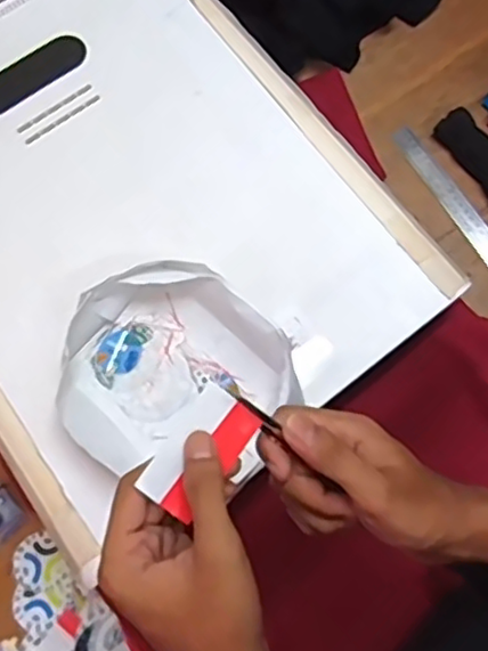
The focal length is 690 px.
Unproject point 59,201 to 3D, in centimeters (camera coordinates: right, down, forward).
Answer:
(-17.0, -11.6, 63.3)

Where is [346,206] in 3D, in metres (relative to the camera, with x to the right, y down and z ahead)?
(0.092, -0.107, 0.611)

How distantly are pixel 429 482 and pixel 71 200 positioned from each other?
1.331 ft

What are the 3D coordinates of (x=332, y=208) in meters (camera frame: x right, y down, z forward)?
(0.080, -0.107, 0.613)

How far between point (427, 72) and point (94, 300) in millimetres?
521

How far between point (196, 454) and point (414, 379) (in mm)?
386

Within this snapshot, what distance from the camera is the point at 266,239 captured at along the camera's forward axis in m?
0.618

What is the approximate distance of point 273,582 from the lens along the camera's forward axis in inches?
26.99

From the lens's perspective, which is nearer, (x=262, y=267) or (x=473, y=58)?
(x=262, y=267)

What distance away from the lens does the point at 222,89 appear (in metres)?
0.644

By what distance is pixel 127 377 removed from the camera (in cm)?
58.3

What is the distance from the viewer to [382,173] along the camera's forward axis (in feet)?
2.604

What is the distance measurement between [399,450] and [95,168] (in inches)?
15.36

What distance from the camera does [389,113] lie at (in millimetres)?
811

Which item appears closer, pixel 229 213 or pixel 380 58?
pixel 229 213

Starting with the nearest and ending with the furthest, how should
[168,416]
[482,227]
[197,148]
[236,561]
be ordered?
[236,561] → [168,416] → [197,148] → [482,227]

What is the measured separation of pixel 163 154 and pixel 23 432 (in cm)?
27.3

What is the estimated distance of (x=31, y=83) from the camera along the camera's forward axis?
0.655m

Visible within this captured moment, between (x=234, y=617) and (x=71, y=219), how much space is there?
388 millimetres

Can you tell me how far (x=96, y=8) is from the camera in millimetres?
670

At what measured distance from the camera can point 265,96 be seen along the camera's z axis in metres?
0.638

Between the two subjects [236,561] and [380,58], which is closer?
[236,561]

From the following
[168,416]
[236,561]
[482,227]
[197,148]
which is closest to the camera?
[236,561]
